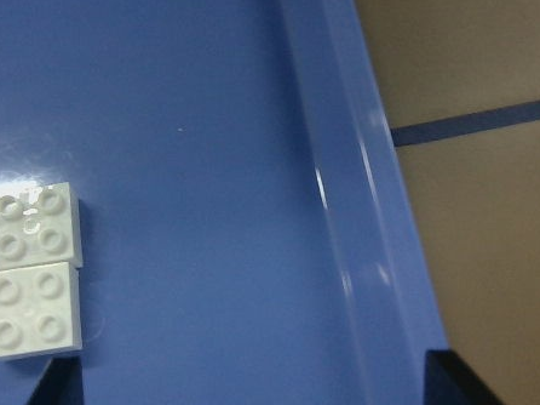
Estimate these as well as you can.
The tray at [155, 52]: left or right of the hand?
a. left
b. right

a.

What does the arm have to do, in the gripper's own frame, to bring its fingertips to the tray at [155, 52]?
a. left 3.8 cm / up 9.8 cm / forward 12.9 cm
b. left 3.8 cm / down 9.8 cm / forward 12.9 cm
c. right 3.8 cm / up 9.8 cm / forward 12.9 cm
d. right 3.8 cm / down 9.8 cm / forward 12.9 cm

a.

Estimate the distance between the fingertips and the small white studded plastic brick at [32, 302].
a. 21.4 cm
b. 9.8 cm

b.

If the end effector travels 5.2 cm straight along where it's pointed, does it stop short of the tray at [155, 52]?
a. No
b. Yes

b.

